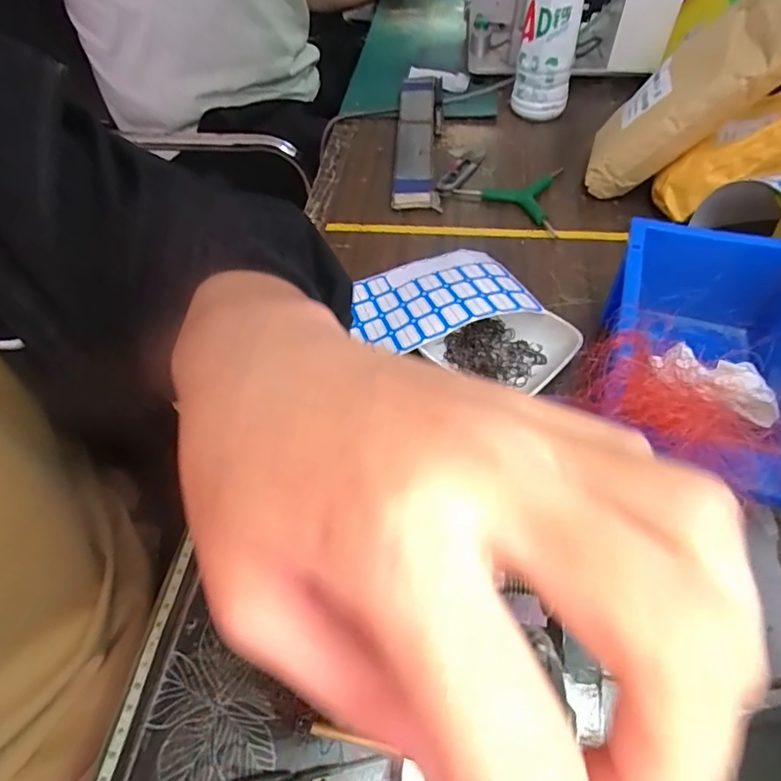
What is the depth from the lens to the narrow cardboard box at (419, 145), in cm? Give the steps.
Opposite edges: (416, 79), (416, 209)
Real size across the view ~ 15.1 cm
Size in pixels = 209 - 79 = 130 px
Focal length ~ 520 px
Distance = focal length * real size / size in pixels = 520 * 15.1 / 130 = 60.4 cm
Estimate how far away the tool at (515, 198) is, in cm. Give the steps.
Opposite edges: (452, 190), (556, 236)
Real size across the view ~ 11.7 cm
Size in pixels = sqrt((556 - 452)**2 + (236 - 190)**2) = 114 px
Distance = focal length * real size / size in pixels = 520 * 11.7 / 114 = 53.4 cm
